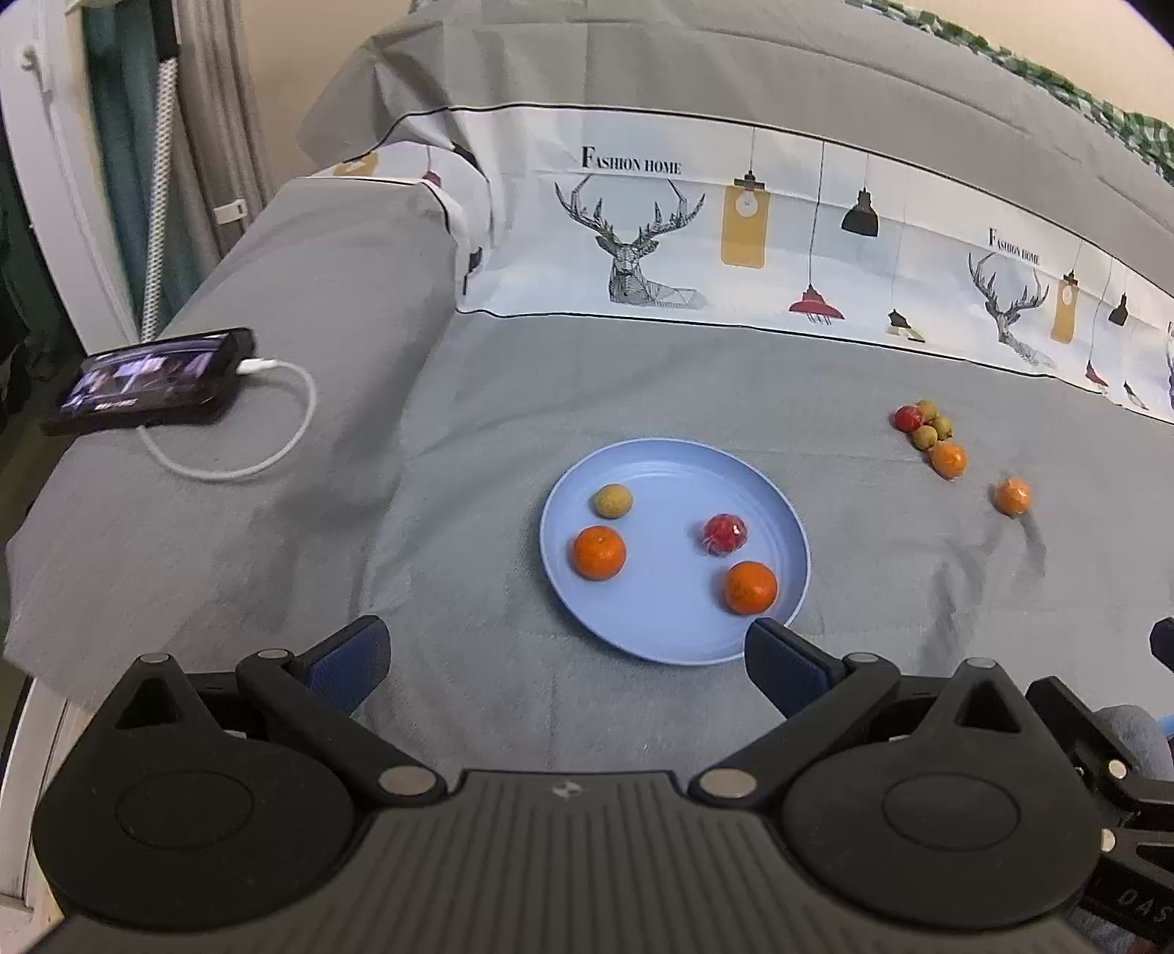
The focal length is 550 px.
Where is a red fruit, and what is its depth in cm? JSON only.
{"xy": [725, 533], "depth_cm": 38.2}
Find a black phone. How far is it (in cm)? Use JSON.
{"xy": [158, 382], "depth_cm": 24.9}
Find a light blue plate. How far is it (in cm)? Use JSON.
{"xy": [661, 478], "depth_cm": 43.8}
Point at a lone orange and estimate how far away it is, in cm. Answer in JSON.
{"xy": [1013, 496], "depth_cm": 41.7}
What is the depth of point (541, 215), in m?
0.630
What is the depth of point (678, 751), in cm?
30.4
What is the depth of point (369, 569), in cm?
36.6
